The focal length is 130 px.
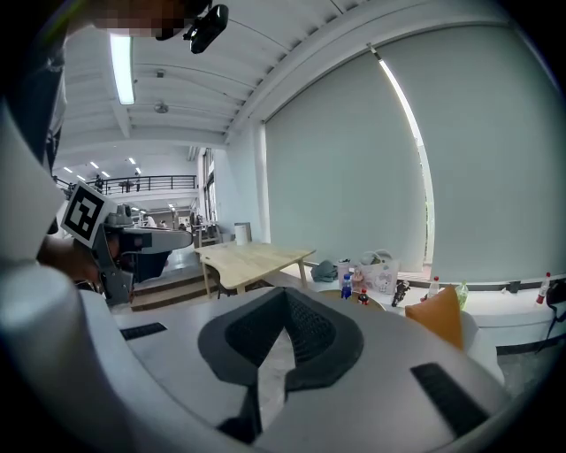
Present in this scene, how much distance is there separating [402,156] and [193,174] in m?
8.75

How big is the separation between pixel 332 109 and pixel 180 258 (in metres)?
4.04

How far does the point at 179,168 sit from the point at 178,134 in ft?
18.97

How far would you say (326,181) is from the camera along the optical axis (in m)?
1.25

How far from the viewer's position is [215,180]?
3.54m

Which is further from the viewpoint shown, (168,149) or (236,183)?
(168,149)

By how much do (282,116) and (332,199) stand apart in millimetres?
1354

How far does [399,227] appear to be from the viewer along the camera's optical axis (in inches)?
32.84

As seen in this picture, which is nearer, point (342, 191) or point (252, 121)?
point (342, 191)

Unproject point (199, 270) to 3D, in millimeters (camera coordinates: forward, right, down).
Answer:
(2148, -1552, 880)

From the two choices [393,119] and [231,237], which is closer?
[393,119]

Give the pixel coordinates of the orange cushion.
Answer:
[433,324]

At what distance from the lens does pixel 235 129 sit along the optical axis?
213.2cm

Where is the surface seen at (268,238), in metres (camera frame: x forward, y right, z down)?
(1.934, -0.229, 0.235)

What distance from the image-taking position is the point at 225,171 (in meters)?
2.78

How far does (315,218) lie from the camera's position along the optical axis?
1.41 meters

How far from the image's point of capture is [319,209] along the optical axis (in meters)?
1.35

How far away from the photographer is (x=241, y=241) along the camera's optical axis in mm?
1670
